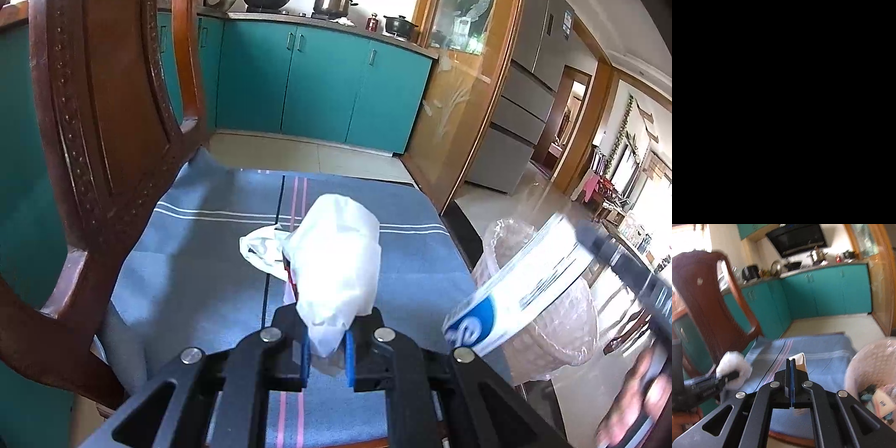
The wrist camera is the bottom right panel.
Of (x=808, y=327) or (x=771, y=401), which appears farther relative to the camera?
(x=808, y=327)

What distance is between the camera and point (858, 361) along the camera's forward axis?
218 millimetres

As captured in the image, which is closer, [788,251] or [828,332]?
[828,332]

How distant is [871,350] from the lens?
22.6 centimetres

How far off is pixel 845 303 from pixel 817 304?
415mm

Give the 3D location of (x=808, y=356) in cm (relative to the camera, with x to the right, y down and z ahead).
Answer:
(8.2, 6.9, 37.2)

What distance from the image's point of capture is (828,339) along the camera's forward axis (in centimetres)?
40.1

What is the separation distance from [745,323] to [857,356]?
2.834 ft

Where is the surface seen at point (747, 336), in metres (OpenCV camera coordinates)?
(-0.166, 0.000, 0.486)

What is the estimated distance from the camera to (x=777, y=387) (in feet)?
0.259

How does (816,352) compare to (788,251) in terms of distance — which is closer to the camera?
(816,352)

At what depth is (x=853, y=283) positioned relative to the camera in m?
1.137

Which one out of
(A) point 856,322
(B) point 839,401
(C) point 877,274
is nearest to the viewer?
(B) point 839,401

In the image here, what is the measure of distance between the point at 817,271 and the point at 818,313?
24.77 inches

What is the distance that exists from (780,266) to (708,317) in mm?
1617

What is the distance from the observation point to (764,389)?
7.5 centimetres

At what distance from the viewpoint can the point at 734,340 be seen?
427mm

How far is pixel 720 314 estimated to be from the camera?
0.392m

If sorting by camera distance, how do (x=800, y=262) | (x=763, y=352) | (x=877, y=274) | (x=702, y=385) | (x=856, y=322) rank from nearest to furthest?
(x=702, y=385) → (x=763, y=352) → (x=877, y=274) → (x=856, y=322) → (x=800, y=262)

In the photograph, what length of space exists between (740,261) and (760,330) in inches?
63.53

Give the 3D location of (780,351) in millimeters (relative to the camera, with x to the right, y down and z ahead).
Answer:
(-14, 64, 457)

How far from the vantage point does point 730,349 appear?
1.311 ft

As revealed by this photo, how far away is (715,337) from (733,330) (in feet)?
0.310
